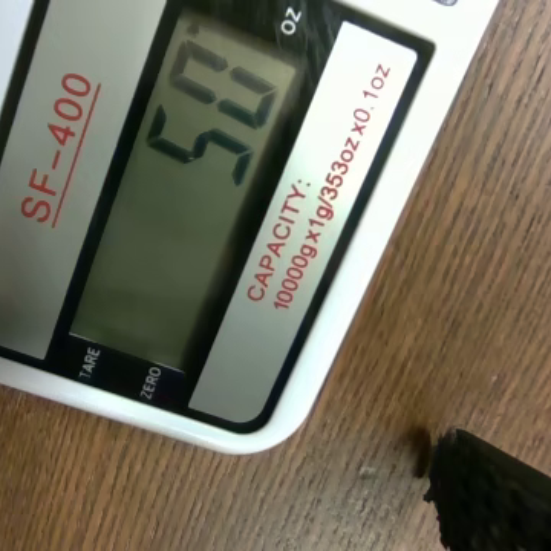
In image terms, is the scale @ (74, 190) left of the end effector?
yes
